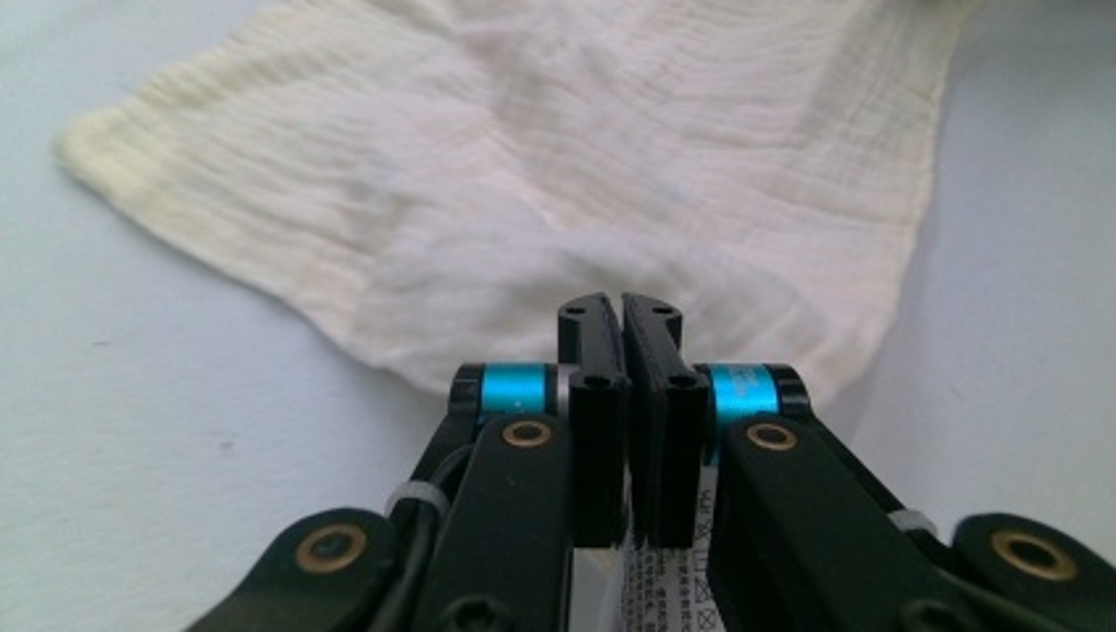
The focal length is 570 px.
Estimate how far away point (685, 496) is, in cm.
7.8
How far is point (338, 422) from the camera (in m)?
0.148
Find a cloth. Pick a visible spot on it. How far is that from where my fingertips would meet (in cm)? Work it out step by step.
Where the fingertips would meet: pixel (607, 353), depth ≈ 11.4 cm
Cloth: pixel (440, 164), depth ≈ 19.5 cm
Forward = object depth - fingertip depth = 19.5 - 11.4 = 8.1 cm
Right of the fingertips ≈ -5.0 cm
Down from the fingertips ≈ -5.9 cm
Total distance = √(forward² + right² + down²) = √(8.1² + (-5.0)² + (-5.9)²) = 11.2 cm
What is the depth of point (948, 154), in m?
0.193
